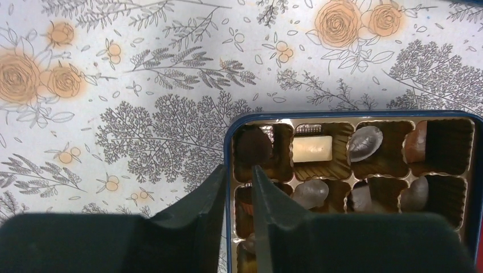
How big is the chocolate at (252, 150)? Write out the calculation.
True size ≈ 2.7 cm
Edges: (246, 163), (262, 131)
Apparent size = √((262 - 246)² + (163 - 131)²) = 36 px
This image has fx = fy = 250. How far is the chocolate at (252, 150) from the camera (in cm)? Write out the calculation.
Depth = focal length · true size / apparent size = 250 · 2.7 / 36 = 18.8 cm
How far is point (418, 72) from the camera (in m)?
0.214
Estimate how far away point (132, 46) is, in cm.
20.5
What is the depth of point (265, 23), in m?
0.205
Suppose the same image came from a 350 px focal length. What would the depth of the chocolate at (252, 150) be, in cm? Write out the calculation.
Depth = focal length · true size / apparent size = 350 · 2.7 / 36 = 26.3 cm
